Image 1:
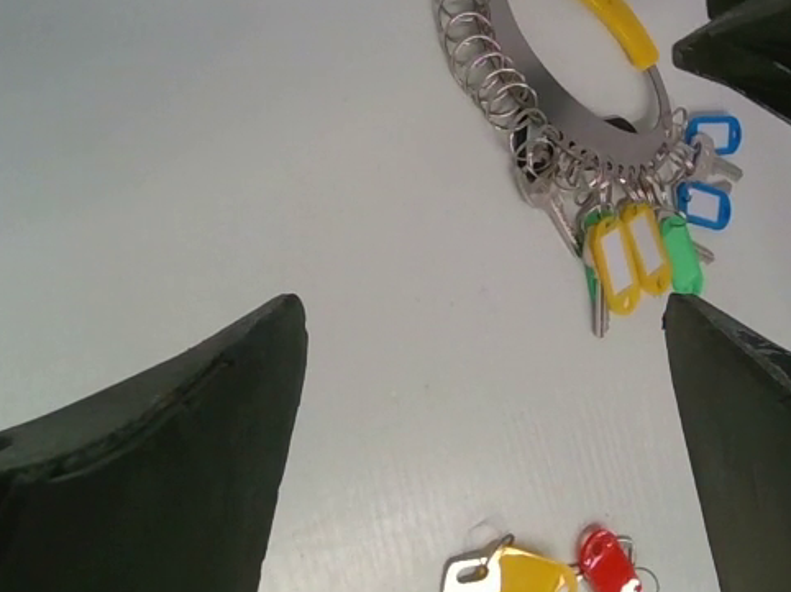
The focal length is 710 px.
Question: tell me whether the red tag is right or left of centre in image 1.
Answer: Right

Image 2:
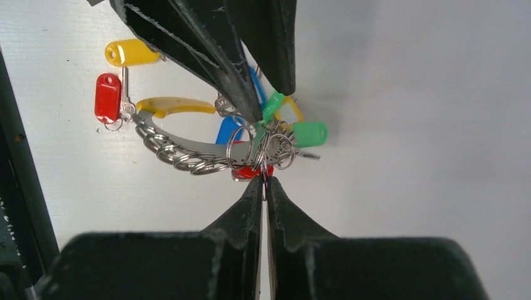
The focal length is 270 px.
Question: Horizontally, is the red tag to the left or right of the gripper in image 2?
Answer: Left

